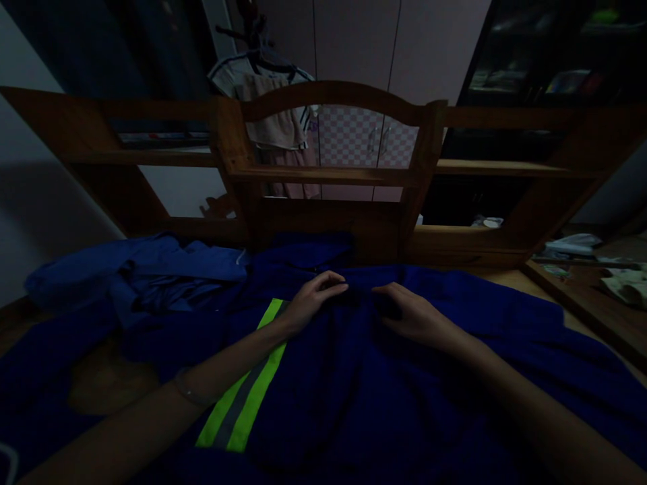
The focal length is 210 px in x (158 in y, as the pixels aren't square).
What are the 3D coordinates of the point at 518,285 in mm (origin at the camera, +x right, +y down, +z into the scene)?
(419, 124, 407)

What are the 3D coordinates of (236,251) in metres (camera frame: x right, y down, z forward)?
(-0.180, 0.026, 0.463)

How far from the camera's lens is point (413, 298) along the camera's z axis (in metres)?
0.275

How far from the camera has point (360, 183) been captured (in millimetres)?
374

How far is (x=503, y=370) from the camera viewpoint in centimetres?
21.7

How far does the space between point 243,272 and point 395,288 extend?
11.70 inches

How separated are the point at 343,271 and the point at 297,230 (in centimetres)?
24.1

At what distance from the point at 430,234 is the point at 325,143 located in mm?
1314

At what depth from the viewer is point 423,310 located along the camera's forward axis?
263 millimetres

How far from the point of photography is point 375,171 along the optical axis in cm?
41.2

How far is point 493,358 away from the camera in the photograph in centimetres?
22.8

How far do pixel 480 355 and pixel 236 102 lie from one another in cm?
64.9

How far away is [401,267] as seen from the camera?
16.06 inches

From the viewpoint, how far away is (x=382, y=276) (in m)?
0.388

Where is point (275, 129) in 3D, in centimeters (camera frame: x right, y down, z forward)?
(-23.7, -76.5, 110.8)

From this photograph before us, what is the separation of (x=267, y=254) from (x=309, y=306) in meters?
0.195

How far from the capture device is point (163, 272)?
390 millimetres

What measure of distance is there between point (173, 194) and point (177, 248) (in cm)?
82.3
